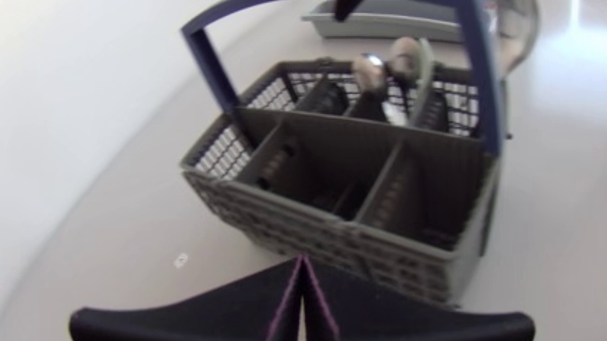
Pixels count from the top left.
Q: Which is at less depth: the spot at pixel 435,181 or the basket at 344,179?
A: spot at pixel 435,181
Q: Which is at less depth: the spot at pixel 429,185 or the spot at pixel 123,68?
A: spot at pixel 429,185
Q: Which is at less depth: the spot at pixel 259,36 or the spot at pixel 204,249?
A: spot at pixel 204,249
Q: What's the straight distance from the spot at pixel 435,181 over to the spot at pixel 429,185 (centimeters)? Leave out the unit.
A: 0.7
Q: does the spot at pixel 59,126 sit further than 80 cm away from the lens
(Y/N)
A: N
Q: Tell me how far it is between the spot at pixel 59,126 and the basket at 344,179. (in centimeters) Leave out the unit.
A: 56.6
